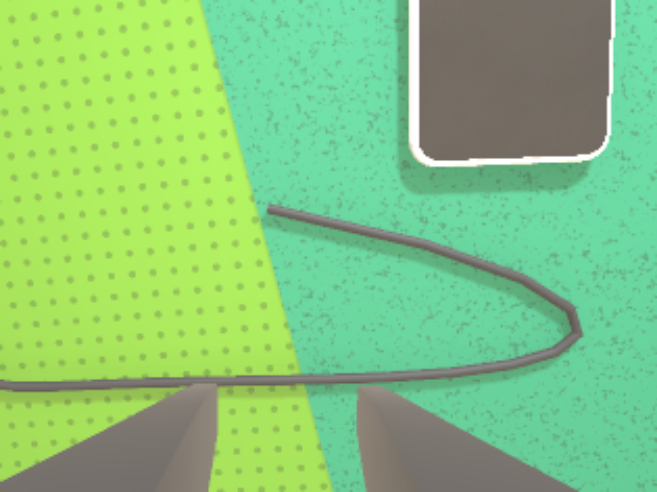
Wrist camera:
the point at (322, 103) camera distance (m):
0.201
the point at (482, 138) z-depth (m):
0.198
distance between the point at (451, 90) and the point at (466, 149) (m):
0.022
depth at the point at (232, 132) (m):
0.201
